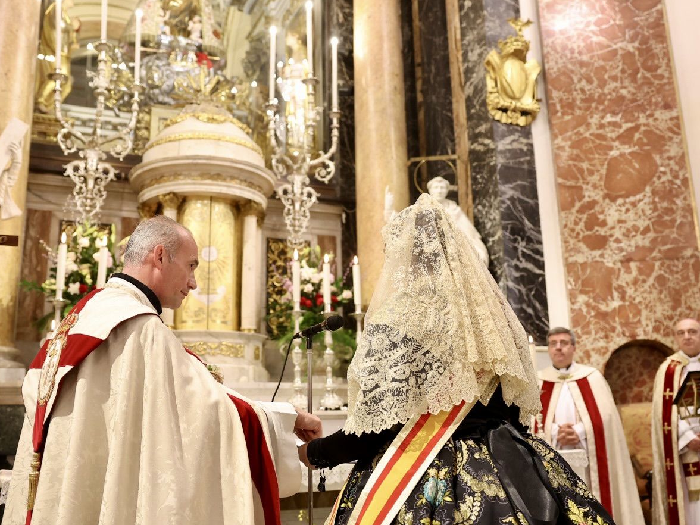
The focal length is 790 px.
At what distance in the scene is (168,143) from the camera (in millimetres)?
6577

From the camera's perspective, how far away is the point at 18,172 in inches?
248

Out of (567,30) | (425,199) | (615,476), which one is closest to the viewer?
(425,199)

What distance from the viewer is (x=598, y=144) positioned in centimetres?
767

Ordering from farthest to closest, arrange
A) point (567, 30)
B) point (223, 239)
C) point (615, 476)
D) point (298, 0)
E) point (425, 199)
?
point (298, 0) > point (567, 30) > point (223, 239) > point (615, 476) > point (425, 199)

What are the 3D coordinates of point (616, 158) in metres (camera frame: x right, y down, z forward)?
(2.59, -1.01, 7.61)

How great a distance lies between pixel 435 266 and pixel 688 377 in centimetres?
282

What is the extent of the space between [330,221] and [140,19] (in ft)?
11.5

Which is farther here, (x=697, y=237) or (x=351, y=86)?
(x=351, y=86)

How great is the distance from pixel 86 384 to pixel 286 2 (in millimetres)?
9333

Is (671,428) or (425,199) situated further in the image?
(671,428)

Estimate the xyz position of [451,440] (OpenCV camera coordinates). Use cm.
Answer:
(32, 56, 249)

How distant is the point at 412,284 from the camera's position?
104 inches

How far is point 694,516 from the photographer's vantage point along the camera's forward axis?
5657 mm

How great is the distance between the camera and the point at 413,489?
2.38m

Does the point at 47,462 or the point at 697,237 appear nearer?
the point at 47,462

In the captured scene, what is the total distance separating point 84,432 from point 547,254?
5722 millimetres

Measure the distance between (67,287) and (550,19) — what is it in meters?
5.40

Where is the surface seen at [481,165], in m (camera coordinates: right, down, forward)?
(1.32, -0.97, 7.86)

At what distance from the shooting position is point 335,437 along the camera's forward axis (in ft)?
8.82

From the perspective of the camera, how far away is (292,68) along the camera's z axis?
29.1 feet

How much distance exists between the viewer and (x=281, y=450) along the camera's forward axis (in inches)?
112

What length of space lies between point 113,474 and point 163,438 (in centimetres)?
18
